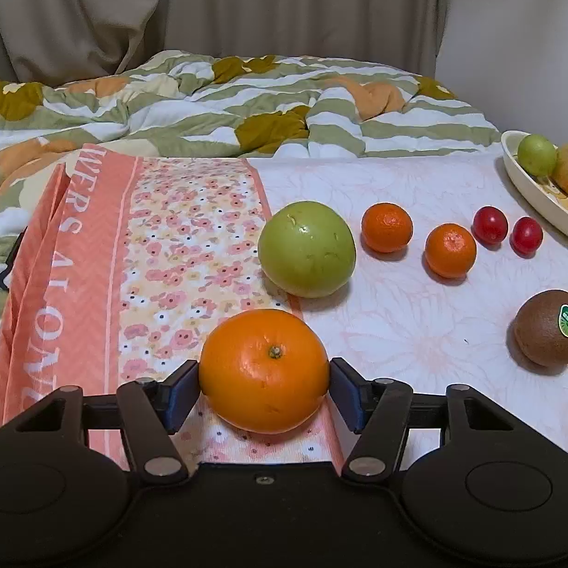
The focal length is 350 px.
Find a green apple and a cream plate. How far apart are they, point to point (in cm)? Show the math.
Green apple: at (305, 246), depth ≈ 17.8 cm
Cream plate: at (544, 202), depth ≈ 24.3 cm
Gap across the image ≈ 25.3 cm
Depth gap = 24.3 − 17.8 = 6.5 cm
Straight-line distance = √(gap across the image² + depth gap²) = √(25.3² + 6.5²) = 26.1 cm
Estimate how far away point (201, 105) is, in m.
0.71
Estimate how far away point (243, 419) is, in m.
0.13
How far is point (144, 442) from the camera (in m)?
0.07
